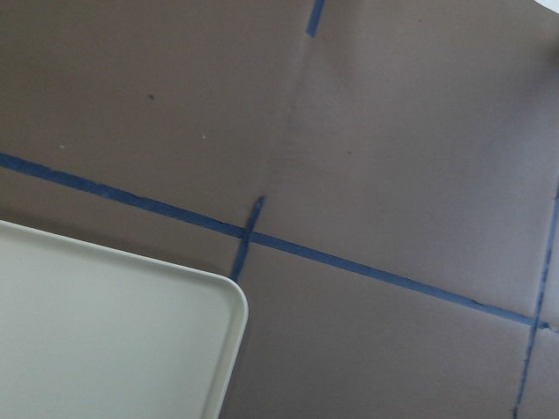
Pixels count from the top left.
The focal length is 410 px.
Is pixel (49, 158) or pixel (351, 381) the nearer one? pixel (49, 158)
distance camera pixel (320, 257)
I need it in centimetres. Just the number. 40.2
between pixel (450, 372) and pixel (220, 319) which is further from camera pixel (450, 372)
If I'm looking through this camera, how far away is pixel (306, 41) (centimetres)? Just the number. 40.4
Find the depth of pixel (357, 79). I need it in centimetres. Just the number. 42.5
